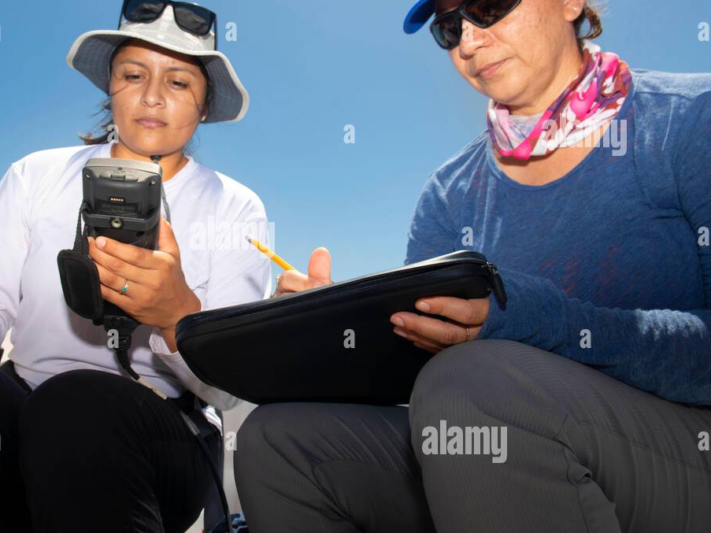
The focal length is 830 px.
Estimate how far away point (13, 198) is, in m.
1.389
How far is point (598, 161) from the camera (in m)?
1.073
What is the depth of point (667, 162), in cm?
100.4
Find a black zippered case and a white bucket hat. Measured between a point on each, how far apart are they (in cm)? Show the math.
Black zippered case: pixel (330, 336), depth ≈ 95.4 cm
White bucket hat: pixel (170, 39), depth ≈ 132.7 cm
Offset in the image plane ≈ 49.7 cm
Depth offset = 132.7 - 95.4 = 37.3 cm
Straight-line distance = sqrt(offset in the image plane^2 + depth offset^2) = sqrt(49.7^2 + 37.3^2) = 62.1 cm
